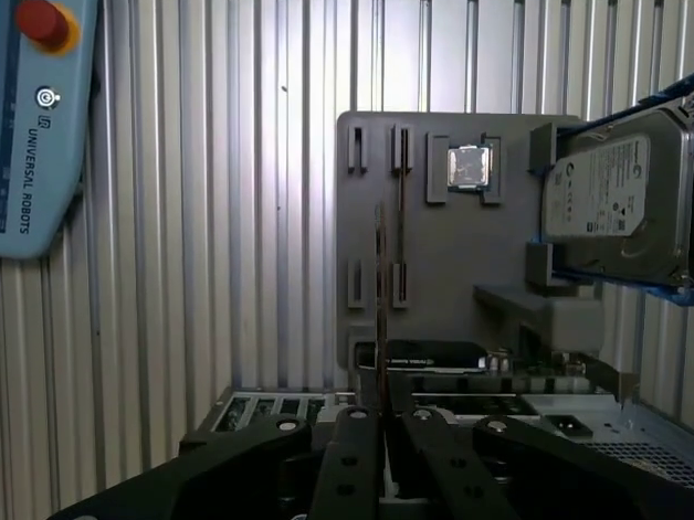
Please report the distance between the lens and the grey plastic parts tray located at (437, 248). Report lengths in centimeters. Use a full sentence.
The camera is separated from the grey plastic parts tray located at (437, 248) by 36.2 cm.
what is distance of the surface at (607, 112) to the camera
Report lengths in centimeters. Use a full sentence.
The camera sees the surface at (607, 112) at a depth of 36.8 cm.
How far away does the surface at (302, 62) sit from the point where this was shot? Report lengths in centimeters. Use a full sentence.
From the viewpoint of this photo, the surface at (302, 62) is 35.9 cm away.
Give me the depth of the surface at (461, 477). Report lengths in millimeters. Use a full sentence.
The z-distance from the camera to the surface at (461, 477) is 84 mm.
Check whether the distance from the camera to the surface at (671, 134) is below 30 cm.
yes
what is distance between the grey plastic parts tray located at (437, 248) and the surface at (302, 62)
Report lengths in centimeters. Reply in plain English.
Straight-line distance, the grey plastic parts tray located at (437, 248) to the surface at (302, 62): 19.0 cm.
